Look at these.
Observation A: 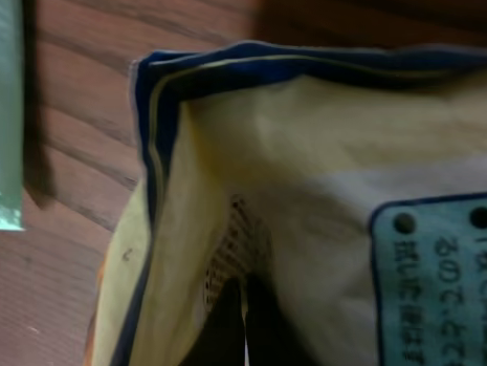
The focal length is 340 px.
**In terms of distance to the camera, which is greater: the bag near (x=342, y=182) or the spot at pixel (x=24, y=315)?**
the spot at pixel (x=24, y=315)

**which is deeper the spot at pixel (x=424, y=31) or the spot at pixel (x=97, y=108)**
the spot at pixel (x=97, y=108)

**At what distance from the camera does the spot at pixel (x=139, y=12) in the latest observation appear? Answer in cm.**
about 7.9 centimeters

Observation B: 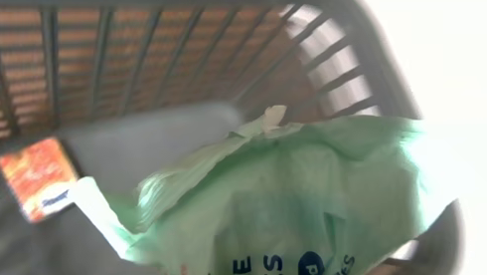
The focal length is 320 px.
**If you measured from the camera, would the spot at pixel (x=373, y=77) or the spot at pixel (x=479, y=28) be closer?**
the spot at pixel (x=373, y=77)

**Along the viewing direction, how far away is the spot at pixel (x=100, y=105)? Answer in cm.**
about 35.6 centimeters

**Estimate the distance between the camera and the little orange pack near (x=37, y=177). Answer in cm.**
about 33.6 centimeters

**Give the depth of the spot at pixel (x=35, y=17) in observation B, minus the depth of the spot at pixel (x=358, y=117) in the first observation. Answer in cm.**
13.4 centimeters

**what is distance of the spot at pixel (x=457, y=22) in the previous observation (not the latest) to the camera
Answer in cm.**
about 6.4 centimeters

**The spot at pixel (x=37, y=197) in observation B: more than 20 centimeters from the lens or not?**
yes

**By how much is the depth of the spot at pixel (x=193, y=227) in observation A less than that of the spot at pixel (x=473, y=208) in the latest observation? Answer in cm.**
39.6 centimeters

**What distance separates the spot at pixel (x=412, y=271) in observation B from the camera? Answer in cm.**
about 28.0 centimeters

